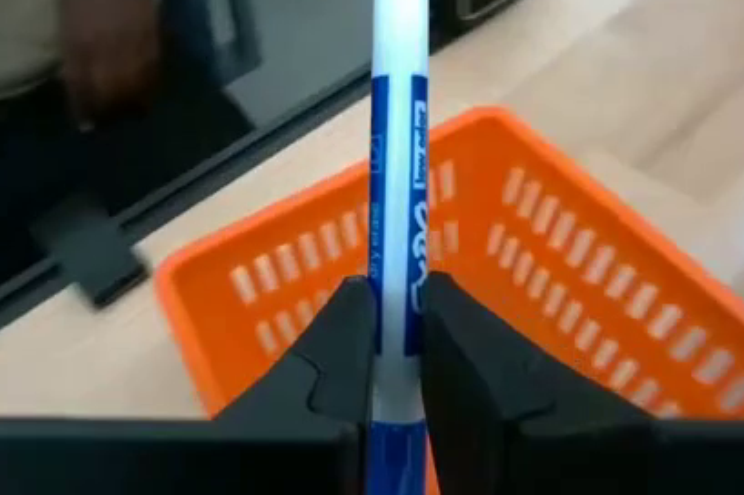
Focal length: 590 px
Q1. For this frame, decide whether the end effector is aligned with the orange basket seen at (601, 304) to within 4.8 cm. (Y/N)
A1. N

Q2. What is the depth gap between the gripper fingertips and the orange basket seen at (601, 304), along the approach direction only in centimetres? No need to be exact.
A2. 5 cm

